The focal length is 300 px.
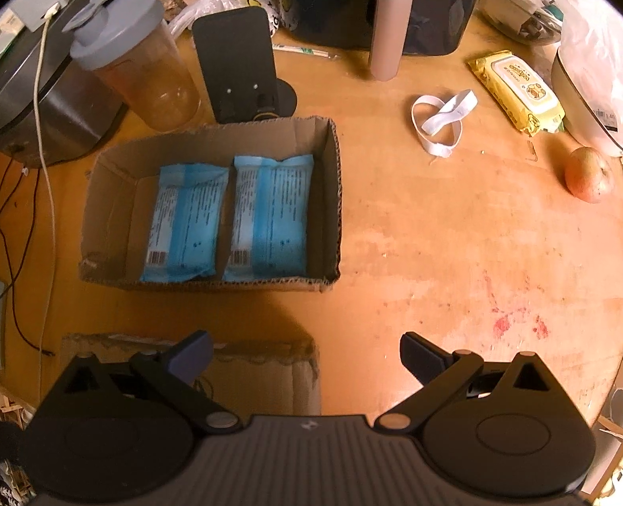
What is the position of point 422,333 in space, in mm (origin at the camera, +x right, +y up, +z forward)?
(105, -76, 259)

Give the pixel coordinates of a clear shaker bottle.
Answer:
(150, 75)

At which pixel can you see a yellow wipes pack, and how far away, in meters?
(516, 91), 0.267 meters

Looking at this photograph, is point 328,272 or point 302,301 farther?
point 302,301

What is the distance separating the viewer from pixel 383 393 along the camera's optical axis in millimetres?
250

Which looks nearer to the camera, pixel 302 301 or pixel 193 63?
pixel 302 301

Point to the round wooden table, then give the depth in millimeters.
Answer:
(448,242), 273 millimeters

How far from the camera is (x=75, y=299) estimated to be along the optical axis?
0.273 meters

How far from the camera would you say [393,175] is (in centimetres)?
28.7

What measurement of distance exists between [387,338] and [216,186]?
0.718ft

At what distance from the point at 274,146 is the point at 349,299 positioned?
6.15 inches

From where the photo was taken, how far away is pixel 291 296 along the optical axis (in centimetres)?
26.8

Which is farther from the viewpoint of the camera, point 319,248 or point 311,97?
point 311,97

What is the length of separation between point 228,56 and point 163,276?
20.5 centimetres

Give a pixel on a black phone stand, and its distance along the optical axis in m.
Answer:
(237, 63), 0.213 m

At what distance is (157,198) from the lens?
26.8 centimetres

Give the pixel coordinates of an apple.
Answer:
(587, 174)

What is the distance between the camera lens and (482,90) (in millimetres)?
308

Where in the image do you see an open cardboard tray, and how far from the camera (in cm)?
[333, 194], 21.8 cm

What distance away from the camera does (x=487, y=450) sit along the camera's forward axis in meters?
0.038

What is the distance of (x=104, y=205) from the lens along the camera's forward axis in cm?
23.9

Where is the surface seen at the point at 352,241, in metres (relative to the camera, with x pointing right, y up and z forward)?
(0.039, 0.011, 0.276)

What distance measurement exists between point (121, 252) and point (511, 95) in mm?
499
